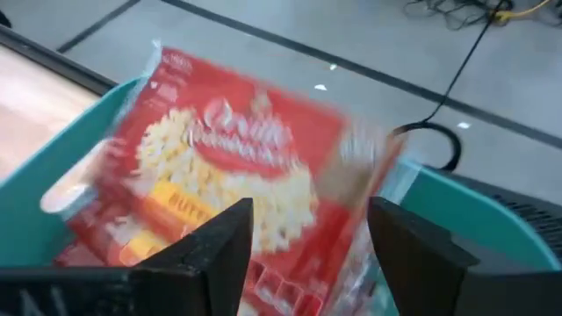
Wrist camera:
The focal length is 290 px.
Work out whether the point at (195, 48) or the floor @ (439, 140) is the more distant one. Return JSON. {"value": "point at (195, 48)"}
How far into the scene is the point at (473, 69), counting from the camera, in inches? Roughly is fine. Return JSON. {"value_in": 61}
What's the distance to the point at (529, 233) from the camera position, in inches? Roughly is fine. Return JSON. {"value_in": 5}
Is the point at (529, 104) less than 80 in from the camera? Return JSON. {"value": true}
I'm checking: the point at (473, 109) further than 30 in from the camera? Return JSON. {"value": true}
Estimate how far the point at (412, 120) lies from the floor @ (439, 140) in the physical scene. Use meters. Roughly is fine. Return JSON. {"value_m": 0.15}
